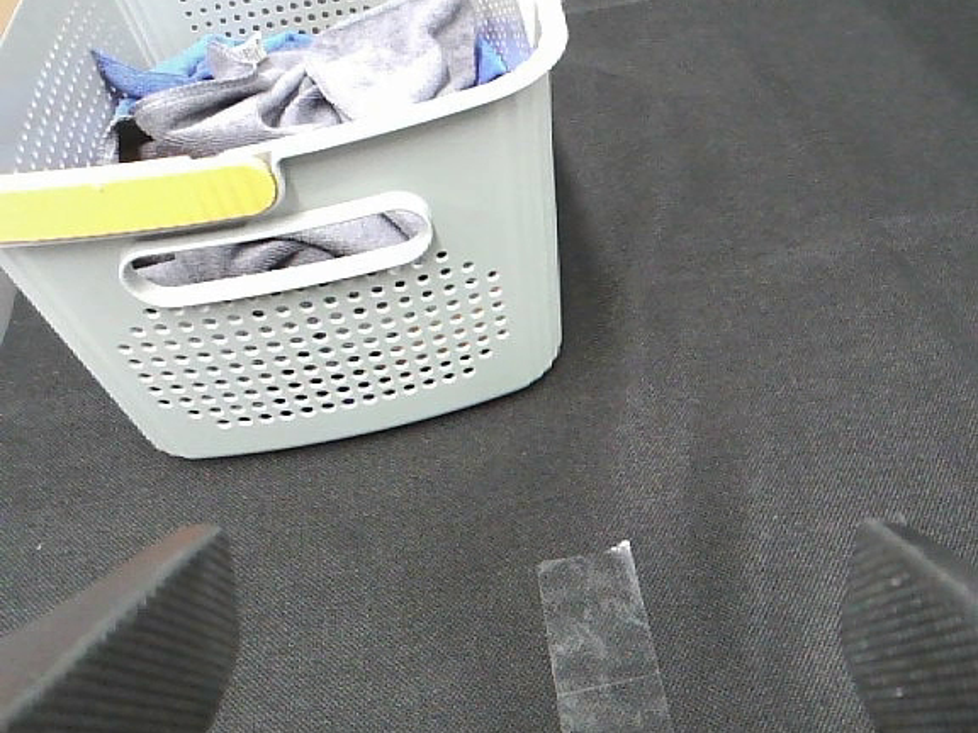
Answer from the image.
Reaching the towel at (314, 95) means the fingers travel 5 in to the left, 2 in up and 16 in forward.
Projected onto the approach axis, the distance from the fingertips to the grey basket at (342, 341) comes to 10 in.
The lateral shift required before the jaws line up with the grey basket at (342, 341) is 3 in to the left.
